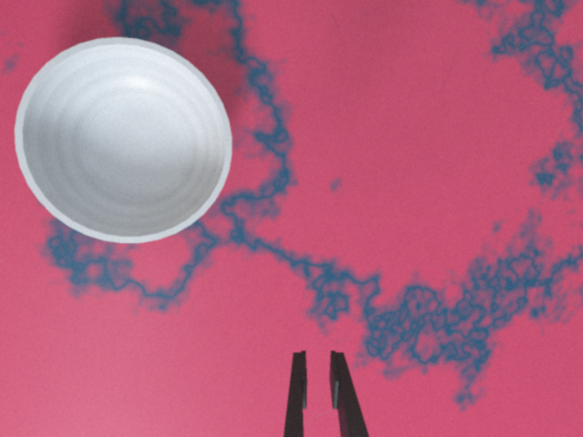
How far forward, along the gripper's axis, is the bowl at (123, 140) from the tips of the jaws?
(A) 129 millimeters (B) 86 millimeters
B
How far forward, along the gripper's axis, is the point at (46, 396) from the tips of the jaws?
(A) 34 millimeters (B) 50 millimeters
A
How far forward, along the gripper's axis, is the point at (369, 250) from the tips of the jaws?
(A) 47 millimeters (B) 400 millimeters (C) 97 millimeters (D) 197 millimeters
C
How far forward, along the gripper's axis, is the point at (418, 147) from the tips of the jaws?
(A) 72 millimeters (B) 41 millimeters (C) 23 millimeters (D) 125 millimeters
D
